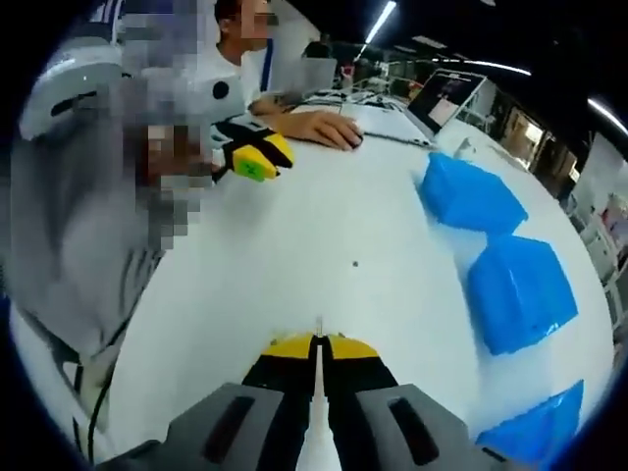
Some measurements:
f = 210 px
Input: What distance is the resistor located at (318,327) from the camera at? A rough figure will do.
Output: 15 cm
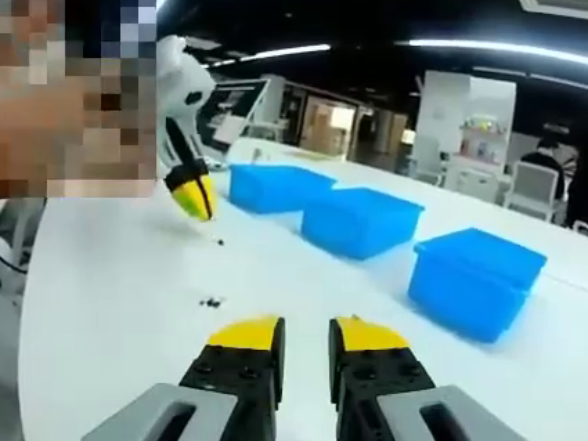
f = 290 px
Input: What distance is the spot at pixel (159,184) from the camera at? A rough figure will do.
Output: 50 cm
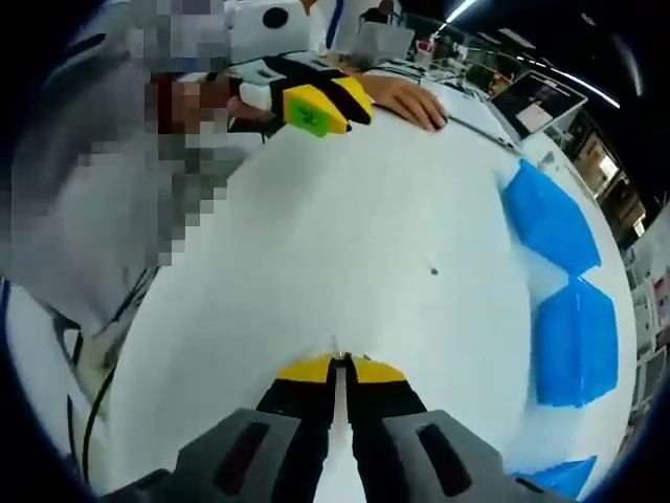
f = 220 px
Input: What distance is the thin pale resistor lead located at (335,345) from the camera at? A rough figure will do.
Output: 13 cm
